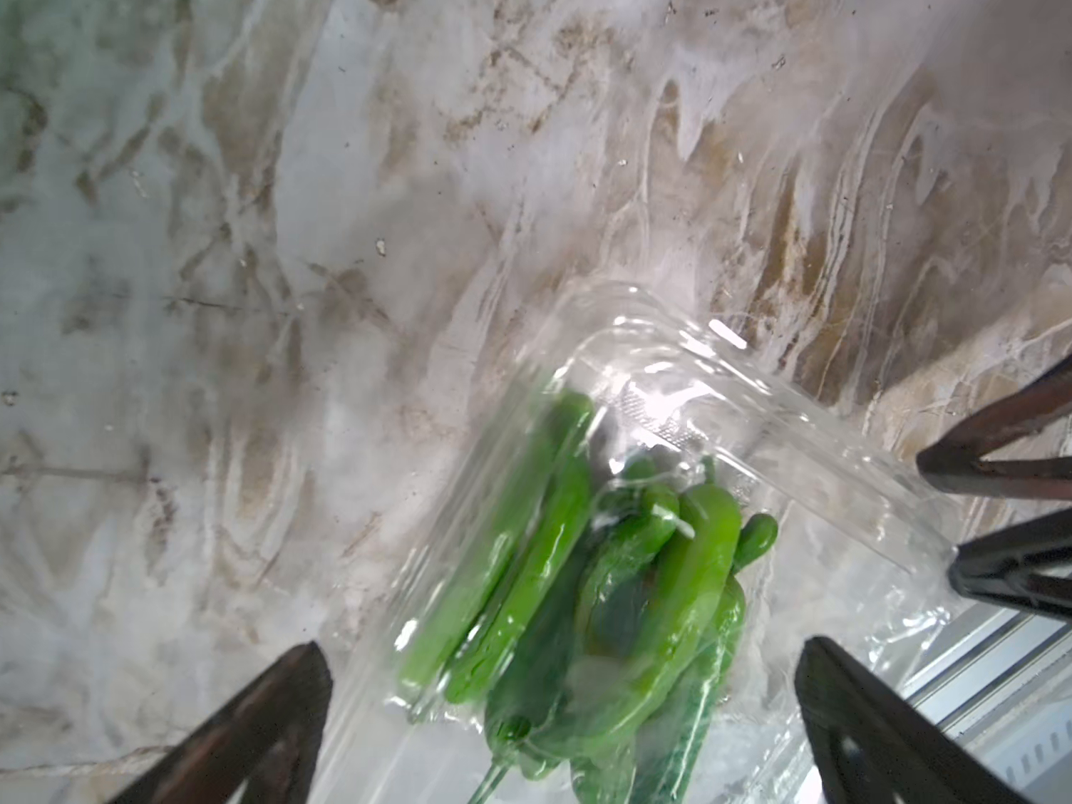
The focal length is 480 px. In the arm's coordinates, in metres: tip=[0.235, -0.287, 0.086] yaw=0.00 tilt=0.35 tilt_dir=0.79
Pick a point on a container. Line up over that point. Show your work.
Container: at (846, 579)
Where the gripper would land: (515, 508)
Gap right in the image ≈ 0.144 m
Gap up in the image ≈ -0.051 m
Image right, in the arm's axes = (cos(yaw), sin(yaw)) = (cos(0.00), sin(0.00)) = (1.000, 0.000)
Image up, in the arm's axes = (-sin(yaw), cos(yaw)) = (0.000, 1.000)
Move = gap right × image right + gap up × image up = 0.144 × (1.000, 0.000) + (-0.051) × (0.000, 1.000) = (0.144, -0.051) m
Goal = tip + move = (0.235, -0.287) + (0.144, -0.051) = (0.379, -0.338) m
Distance to move = √(0.144² + (-0.051)²) = 0.153 m
Already lined up (within 0.02 m)? 0.153 ≥ 0.02, so no
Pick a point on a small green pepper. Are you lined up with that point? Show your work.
Small green pepper: at (561, 431)
Where the gripper would land: (515, 508)
Gap right in the image ≈ 0.016 m
Gap up in the image ≈ 0.023 m
Image right, in the arm's axes = (cos(yaw), sin(yaw)) = (cos(0.00), sin(0.00)) = (1.000, 0.000)
Image up, in the arm's axes = (-sin(yaw), cos(yaw)) = (0.000, 1.000)
Move = gap right × image right + gap up × image up = 0.016 × (1.000, 0.000) + 0.023 × (0.000, 1.000) = (0.016, 0.023) m
Goal = tip + move = (0.235, -0.287) + (0.016, 0.023) = (0.251, -0.264) m
Distance to move = √(0.016² + 0.023²) = 0.028 m
Lined up (within 0.02 m)? 0.028 ≥ 0.02, so no
